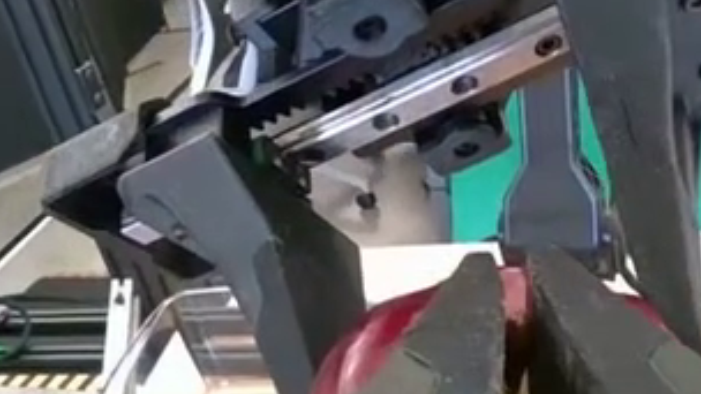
Which one is deeper in the image, the point at <494, 118> or the point at <630, 337>? -> The point at <494, 118>.
2in — is the point at <628, 360> closer than that to the camera? Return a boolean. -> False
Distance of the point at <630, 337> relative to the point at <148, 104>? I need it in inches. -> Around 4.9in.
How far off is the point at <353, 65> from the point at <552, 19>? I need it in inches. -> Around 1.7in.
Depth of the point at <298, 323> from the viewer? I need it in inches. -> Around 5.9in.
What is the depth value of the point at <552, 19>? I need it in inches. -> Around 5.9in.
Along the viewing direction, how far away is the point at <353, 65>? I need it in inches. -> Around 6.3in.
